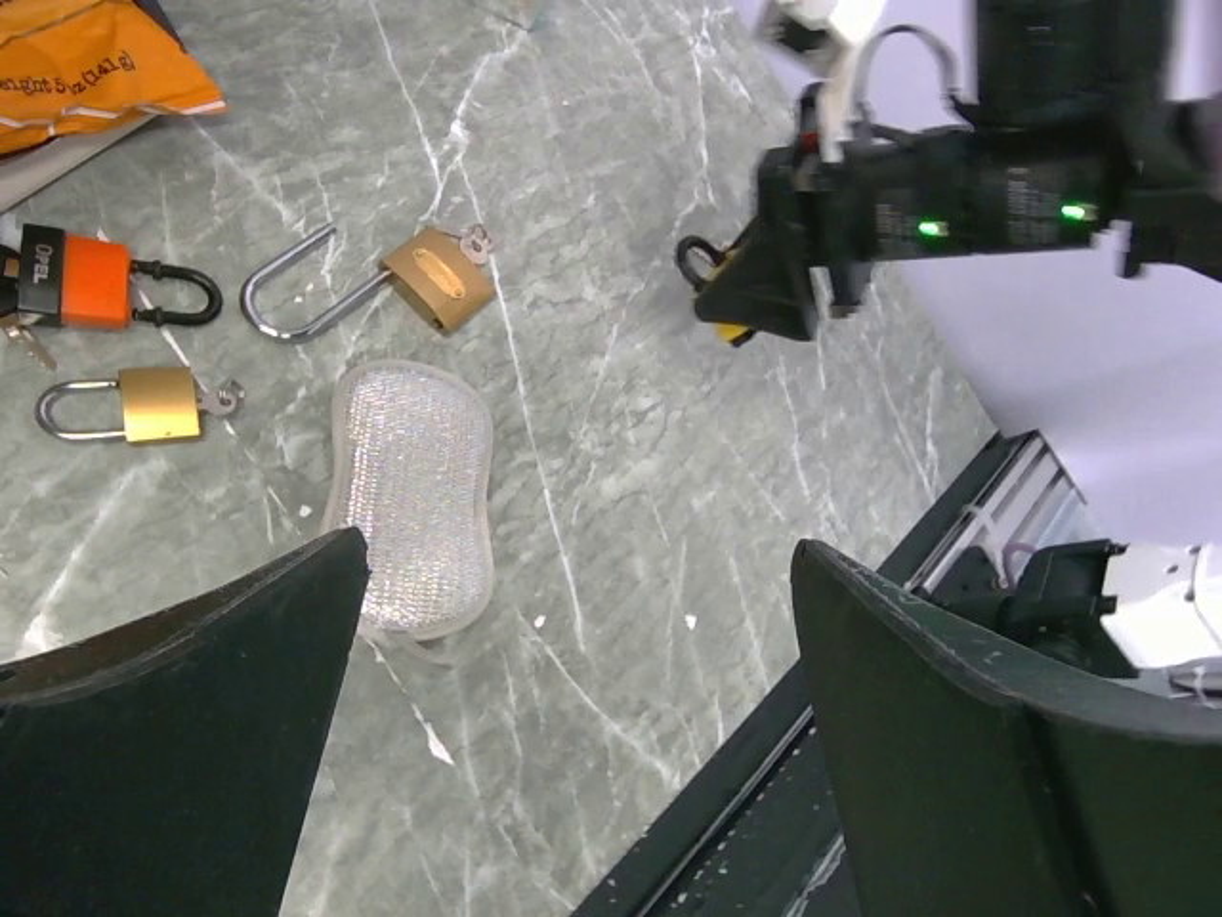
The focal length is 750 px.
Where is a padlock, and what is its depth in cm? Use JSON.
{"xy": [163, 402], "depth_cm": 35.5}
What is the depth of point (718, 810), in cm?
45.8
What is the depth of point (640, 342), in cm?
53.1
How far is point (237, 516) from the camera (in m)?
0.369
